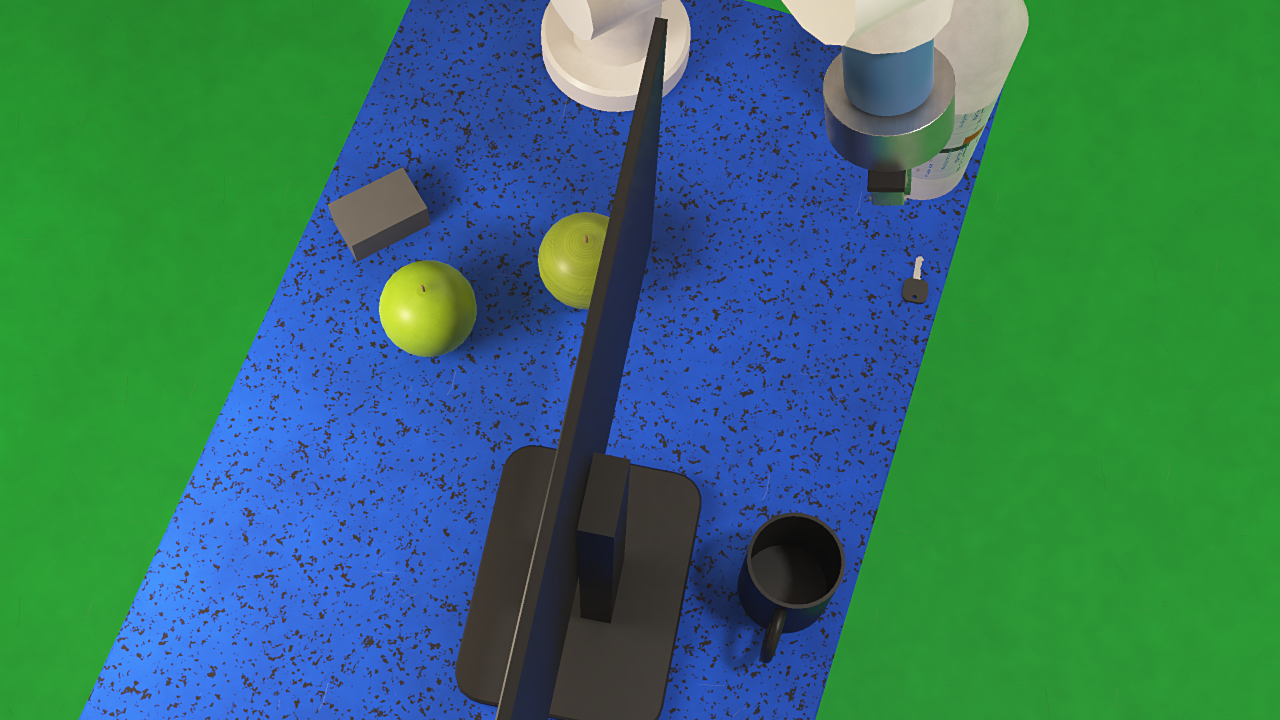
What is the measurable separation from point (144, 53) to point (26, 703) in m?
0.888

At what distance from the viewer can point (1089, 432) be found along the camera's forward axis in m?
2.084

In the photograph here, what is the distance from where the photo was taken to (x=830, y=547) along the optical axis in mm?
1296

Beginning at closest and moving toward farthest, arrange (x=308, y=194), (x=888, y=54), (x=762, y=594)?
(x=888, y=54) → (x=762, y=594) → (x=308, y=194)

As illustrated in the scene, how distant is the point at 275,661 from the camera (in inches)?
51.96

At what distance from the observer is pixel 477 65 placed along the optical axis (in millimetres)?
1524

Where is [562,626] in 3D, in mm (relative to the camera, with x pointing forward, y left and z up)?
(1144, 54, -186)

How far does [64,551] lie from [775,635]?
109.4 cm

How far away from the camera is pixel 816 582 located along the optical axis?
1350 mm

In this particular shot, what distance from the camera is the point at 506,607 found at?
1330 mm

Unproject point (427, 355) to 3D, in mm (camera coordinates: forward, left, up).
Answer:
(1383, 180, 4)

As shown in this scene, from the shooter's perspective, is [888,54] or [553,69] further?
[553,69]

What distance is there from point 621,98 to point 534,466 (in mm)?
352

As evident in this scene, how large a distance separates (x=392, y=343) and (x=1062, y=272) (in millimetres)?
1078

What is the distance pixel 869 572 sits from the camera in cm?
201.1

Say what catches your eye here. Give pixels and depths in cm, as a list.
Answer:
- block (379,214): 142.9 cm
- monitor (588,512): 108.2 cm

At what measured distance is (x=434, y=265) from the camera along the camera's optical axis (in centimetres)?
137.6

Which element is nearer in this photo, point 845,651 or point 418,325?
point 418,325
